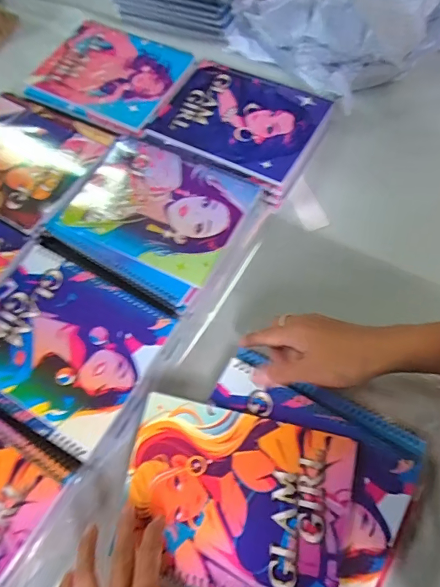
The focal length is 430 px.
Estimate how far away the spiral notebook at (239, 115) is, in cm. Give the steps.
Opposite edges: (177, 91), (309, 144)
Physical span ~ 18.1 cm
Apparent span = sqrt((309 - 177)**2 + (144 - 91)**2) = 142 px
Depth = focal length * physical span / apparent span = 430 * 18.1 / 142 = 54.8 cm
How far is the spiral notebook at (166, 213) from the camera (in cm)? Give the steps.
Opposite edges: (86, 182), (217, 260)
Physical span ~ 17.8 cm
Apparent span = sqrt((217 - 86)**2 + (260 - 182)**2) = 152 px
Depth = focal length * physical span / apparent span = 430 * 17.8 / 152 = 50.4 cm
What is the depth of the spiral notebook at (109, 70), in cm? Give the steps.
Opposite edges: (24, 93), (193, 58)
Physical span ~ 24.3 cm
Apparent span = sqrt((193 - 24)**2 + (93 - 58)**2) = 173 px
Depth = focal length * physical span / apparent span = 430 * 24.3 / 173 = 60.4 cm
